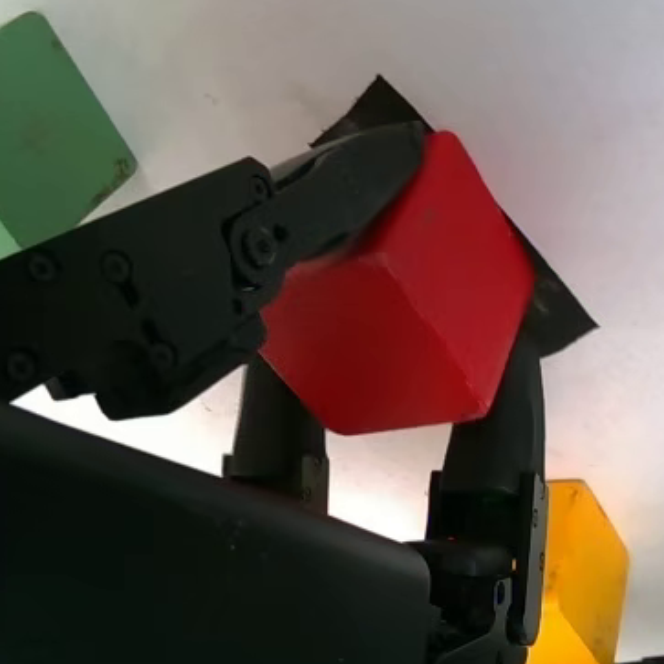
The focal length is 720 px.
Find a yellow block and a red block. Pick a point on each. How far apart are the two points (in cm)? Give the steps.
Yellow block: pixel (588, 560), depth ≈ 22.5 cm
Red block: pixel (392, 332), depth ≈ 13.2 cm
Offset across the image ≈ 9.2 cm
Depth offset = 22.5 − 13.2 = 9.3 cm
Straight-line distance = √(offset across the image² + depth offset²) = √(9.2² + 9.3²) = 13.1 cm
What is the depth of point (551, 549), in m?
0.217
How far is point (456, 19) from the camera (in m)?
0.143
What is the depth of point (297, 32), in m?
0.159
